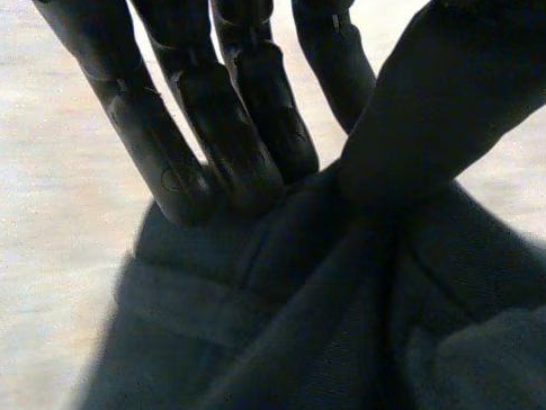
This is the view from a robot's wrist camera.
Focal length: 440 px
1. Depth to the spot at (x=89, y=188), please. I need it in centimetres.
Estimated at 61.0 cm.
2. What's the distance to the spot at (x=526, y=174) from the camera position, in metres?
Depth: 0.632 m.
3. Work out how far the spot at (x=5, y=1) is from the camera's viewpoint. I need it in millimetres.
Approximately 658 mm.
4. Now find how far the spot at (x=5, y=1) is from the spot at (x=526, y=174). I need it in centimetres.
Approximately 79.3 cm.
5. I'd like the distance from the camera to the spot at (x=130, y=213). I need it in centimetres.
I'd estimate 60.2 cm.
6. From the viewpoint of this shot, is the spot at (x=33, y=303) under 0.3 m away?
nope
